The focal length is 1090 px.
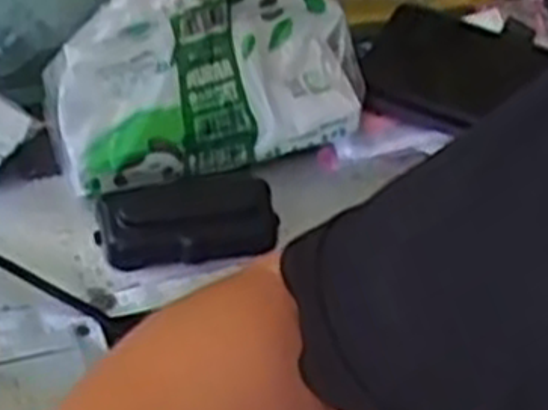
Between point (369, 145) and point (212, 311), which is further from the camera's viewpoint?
point (369, 145)

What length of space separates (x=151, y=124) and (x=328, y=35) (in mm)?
133

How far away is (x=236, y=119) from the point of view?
2.228 ft

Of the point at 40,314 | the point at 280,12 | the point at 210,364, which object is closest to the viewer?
the point at 210,364

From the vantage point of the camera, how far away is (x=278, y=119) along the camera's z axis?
67.7cm

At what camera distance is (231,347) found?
35.5cm

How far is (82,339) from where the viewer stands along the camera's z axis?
2.003 feet

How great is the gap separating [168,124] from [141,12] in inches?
2.69

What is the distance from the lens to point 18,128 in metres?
0.685

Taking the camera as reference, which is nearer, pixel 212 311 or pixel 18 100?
pixel 212 311

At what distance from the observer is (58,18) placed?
757 mm

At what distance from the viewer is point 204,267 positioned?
649 mm

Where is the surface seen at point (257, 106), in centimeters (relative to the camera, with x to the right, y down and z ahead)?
(-1.0, -6.1, 66.9)

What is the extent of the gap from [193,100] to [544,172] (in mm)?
376

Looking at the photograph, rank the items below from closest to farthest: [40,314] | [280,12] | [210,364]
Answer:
[210,364], [40,314], [280,12]

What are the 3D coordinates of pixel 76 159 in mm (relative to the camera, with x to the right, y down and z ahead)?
(-120, -28, 655)

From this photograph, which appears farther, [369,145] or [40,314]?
[369,145]

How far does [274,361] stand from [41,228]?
0.337 m

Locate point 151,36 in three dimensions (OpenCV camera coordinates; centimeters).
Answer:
(-7.2, -9.9, 64.2)

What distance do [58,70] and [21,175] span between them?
0.070m

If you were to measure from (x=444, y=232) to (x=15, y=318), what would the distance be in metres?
0.355

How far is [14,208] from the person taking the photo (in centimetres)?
66.5

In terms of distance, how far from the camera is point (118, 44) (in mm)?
644
